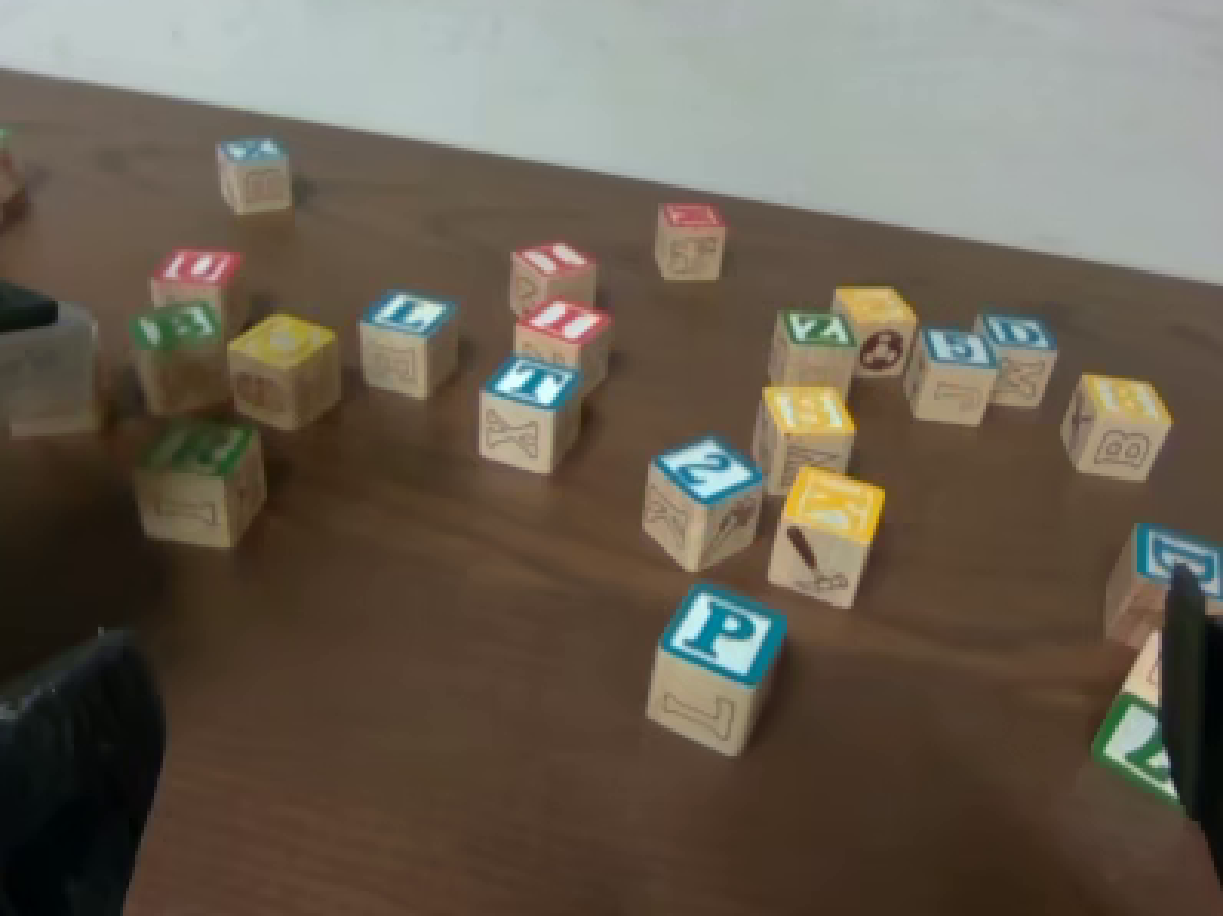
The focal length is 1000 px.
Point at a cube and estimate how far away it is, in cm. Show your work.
Pixel: (714, 665)
Edge pixels: (685, 734), (743, 598)
Apparent size = √((743 - 685)² + (734 - 598)²) = 148 px
True size ≈ 4.1 cm
Depth = focal length × true size / apparent size = 1000 × 4.1 / 148 = 27.7 cm
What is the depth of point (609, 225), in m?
0.569
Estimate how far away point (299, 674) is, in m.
0.290
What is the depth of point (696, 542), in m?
0.334
